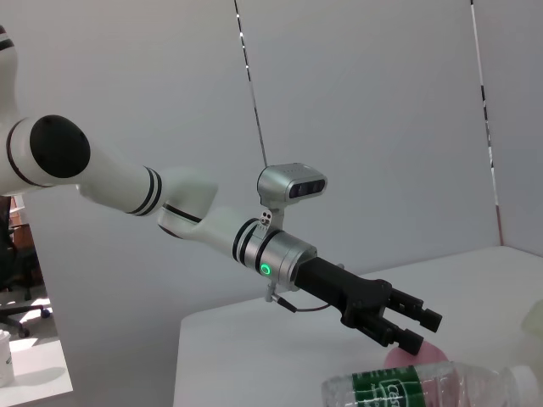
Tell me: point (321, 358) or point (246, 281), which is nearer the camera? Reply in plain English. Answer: Between point (246, 281) and point (321, 358), the nearer to the camera turns out to be point (321, 358).
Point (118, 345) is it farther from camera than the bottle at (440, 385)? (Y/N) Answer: Y
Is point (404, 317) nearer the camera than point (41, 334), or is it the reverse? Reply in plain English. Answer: The nearer to the camera, of point (404, 317) and point (41, 334), is point (404, 317).
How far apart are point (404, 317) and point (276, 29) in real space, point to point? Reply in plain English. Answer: The vector from point (404, 317) to point (276, 29) has a length of 49.9 centimeters.
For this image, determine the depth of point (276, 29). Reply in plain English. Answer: The depth at point (276, 29) is 85.0 centimeters.
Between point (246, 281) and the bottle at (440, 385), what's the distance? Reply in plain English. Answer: A straight line from point (246, 281) to the bottle at (440, 385) would be 51.9 centimeters long.
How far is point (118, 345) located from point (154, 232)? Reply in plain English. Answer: Measured point to point, point (118, 345) and point (154, 232) are 20.5 centimeters apart.
